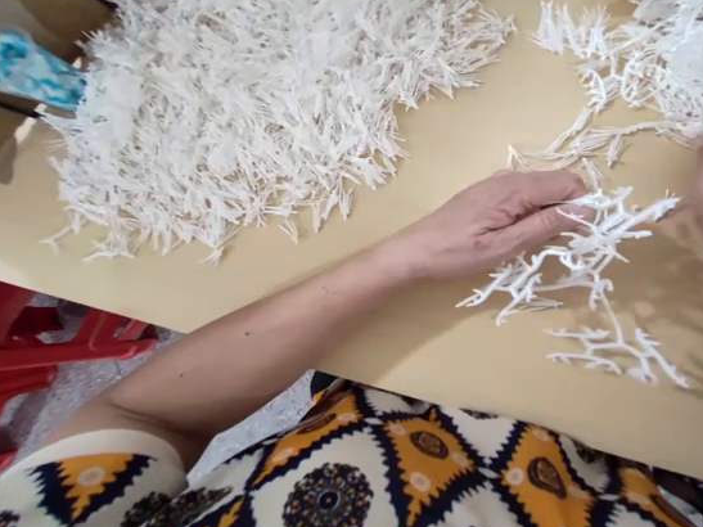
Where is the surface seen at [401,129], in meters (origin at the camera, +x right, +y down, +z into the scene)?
(0.041, -0.143, 0.307)

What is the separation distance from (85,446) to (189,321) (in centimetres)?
12.2

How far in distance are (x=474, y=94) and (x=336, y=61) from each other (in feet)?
0.371

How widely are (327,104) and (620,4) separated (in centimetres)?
25.6

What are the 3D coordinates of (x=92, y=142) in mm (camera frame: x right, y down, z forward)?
(-220, -141, 371)

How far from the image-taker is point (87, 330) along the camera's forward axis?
3.647 ft

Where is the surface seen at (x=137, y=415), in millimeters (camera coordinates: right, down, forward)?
(-126, 119, 285)

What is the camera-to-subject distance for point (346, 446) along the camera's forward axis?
226 mm

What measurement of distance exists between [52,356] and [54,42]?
86.8 cm

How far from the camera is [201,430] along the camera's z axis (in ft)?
0.963

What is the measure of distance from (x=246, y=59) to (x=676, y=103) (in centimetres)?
33.0

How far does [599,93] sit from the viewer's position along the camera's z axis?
0.858ft

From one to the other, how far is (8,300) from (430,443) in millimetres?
958

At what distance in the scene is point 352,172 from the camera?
1.025 feet

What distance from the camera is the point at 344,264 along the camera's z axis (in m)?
0.275

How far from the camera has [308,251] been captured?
328 mm

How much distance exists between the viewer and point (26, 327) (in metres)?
1.349

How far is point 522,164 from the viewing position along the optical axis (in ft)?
0.920
